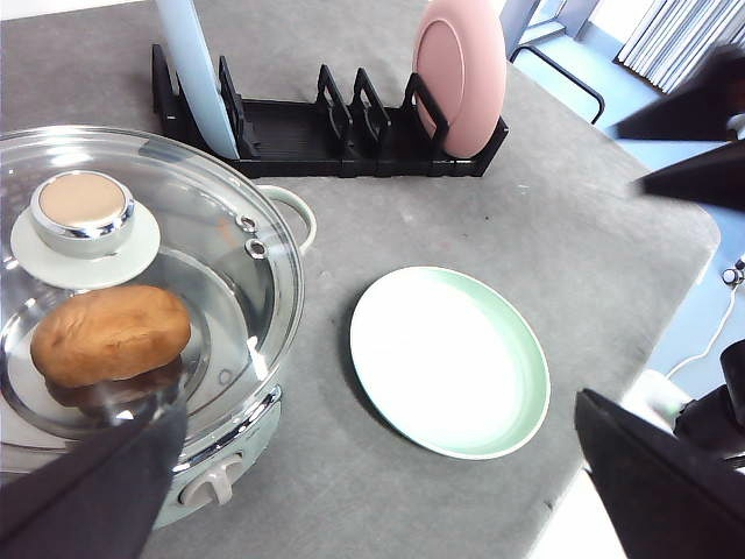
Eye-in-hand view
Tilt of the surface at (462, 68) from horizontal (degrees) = 81
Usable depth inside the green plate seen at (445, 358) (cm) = 1.5
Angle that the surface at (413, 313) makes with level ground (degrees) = 2
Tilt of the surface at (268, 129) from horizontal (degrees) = 0
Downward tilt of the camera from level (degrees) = 48
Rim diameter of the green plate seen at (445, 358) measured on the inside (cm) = 20.0
